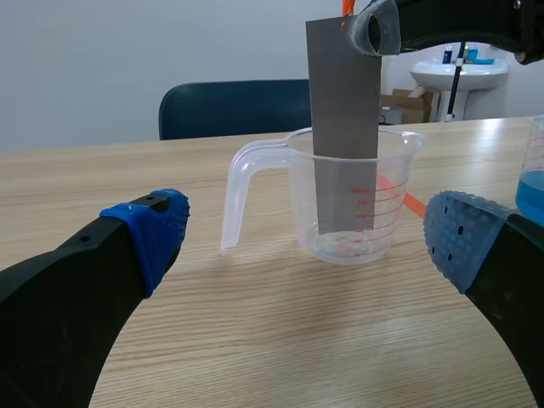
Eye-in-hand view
estimated depth of the point at (518,297) ... 8.0 centimeters
depth to the point at (248,120) ... 74.0 centimeters
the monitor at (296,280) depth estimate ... Not in view
metal plate pixel ... (343,128)
